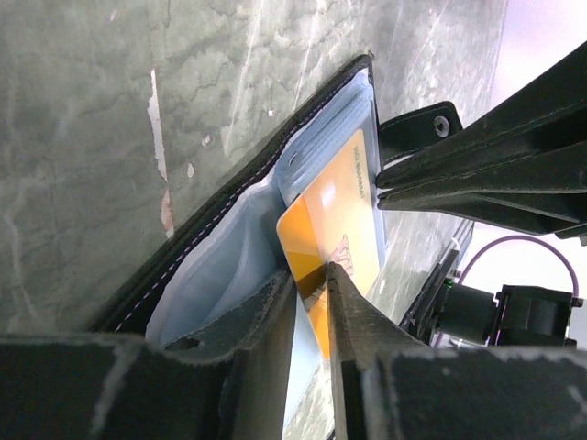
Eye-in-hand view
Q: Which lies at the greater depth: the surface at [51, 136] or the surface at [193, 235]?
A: the surface at [193, 235]
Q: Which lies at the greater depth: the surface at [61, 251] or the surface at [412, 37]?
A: the surface at [412, 37]
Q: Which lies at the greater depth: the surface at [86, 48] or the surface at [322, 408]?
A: the surface at [322, 408]
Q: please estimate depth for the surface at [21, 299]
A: 3 inches
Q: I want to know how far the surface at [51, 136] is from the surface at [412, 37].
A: 8 inches
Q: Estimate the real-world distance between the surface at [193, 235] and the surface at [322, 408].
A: 7 inches
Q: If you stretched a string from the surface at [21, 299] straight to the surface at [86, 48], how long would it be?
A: 2 inches
